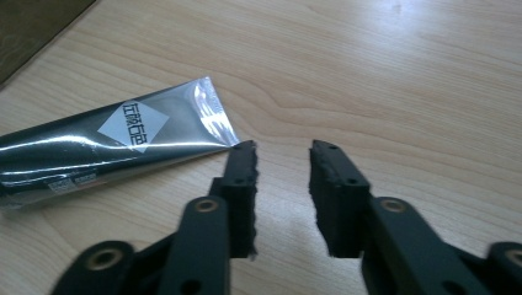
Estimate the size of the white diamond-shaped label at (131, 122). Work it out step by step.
Real size ~ 2.9 cm
Endpoints: (112, 113), (155, 135)
Apparent size = sqrt((155 - 112)**2 + (135 - 113)**2) = 48 px
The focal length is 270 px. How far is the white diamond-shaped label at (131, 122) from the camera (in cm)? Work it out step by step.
Distance = focal length * real size / apparent size = 270 * 2.9 / 48 = 16.3 cm
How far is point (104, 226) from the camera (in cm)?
15.2
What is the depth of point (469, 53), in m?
0.199
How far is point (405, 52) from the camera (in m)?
0.203
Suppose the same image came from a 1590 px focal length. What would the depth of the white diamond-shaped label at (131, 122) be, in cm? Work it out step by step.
Distance = focal length * real size / apparent size = 1590 * 2.9 / 48 = 96.1 cm
